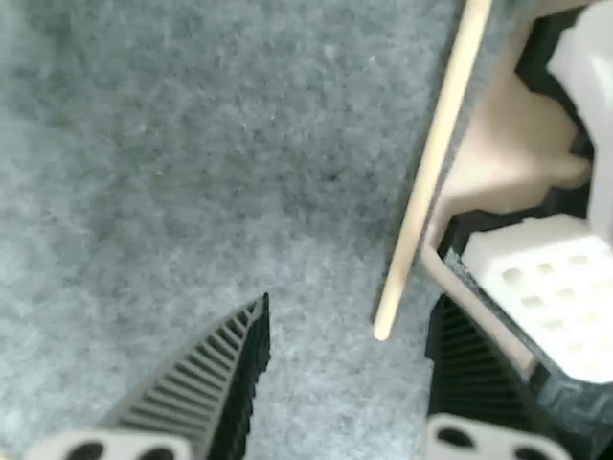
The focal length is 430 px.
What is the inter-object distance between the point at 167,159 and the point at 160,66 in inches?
0.96

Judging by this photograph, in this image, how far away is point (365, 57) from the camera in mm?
111

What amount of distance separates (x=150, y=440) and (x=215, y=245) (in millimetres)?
69

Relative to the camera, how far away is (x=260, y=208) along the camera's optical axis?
0.420 feet

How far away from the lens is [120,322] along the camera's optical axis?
14.5cm

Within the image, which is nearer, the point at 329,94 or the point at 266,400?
the point at 329,94

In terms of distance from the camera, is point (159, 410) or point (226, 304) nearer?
point (159, 410)

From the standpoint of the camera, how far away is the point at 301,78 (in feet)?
0.370

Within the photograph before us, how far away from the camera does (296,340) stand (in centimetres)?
14.8

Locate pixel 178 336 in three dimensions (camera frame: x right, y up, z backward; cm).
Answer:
(-4.3, -3.5, -14.8)

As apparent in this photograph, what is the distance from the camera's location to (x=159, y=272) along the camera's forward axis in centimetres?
13.7

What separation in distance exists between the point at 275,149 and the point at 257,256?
3.4 cm

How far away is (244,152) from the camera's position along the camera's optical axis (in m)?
0.121

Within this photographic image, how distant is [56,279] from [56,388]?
0.155 ft

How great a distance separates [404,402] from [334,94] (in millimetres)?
112

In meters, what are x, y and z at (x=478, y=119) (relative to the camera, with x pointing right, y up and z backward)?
(0.046, 0.030, -0.115)

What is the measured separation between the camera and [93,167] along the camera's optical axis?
12.3 centimetres

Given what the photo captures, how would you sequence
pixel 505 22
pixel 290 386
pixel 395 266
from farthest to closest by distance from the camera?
1. pixel 290 386
2. pixel 395 266
3. pixel 505 22

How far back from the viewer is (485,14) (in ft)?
0.335

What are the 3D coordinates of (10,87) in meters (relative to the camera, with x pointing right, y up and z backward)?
(-0.078, 0.038, -0.115)

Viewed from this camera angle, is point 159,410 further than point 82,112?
No

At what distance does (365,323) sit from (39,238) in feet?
0.347

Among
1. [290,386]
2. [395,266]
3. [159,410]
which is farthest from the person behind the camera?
[290,386]
